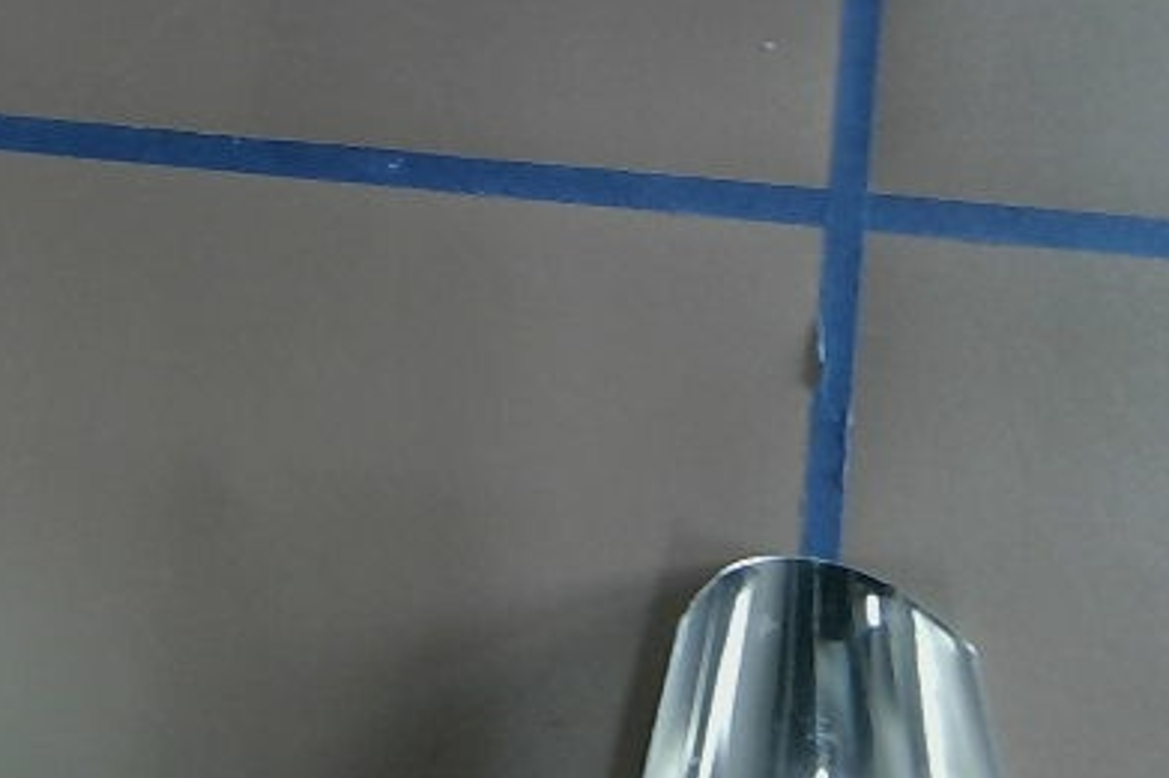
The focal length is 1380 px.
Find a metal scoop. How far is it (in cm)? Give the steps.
Location: (820, 761)
Edge pixels: (653, 740), (991, 740)
Size in pixels = 991 − 653 = 338 px
True size ≈ 8.4 cm
Depth = focal length × true size ÷ size in pixels = 1380 × 8.4 ÷ 338 = 34.3 cm
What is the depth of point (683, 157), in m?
0.363
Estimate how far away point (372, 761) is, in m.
0.359
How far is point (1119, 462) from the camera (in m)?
0.348
